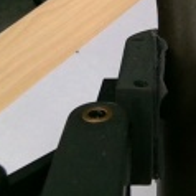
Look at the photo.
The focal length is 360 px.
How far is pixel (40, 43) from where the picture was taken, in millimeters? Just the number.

376

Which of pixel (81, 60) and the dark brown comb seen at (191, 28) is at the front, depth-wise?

dark brown comb seen at (191, 28)

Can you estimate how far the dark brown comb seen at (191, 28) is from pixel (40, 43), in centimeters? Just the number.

29.6

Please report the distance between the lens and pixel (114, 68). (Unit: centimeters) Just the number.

31.0

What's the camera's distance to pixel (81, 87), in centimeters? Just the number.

30.9

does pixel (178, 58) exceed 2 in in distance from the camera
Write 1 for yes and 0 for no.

1

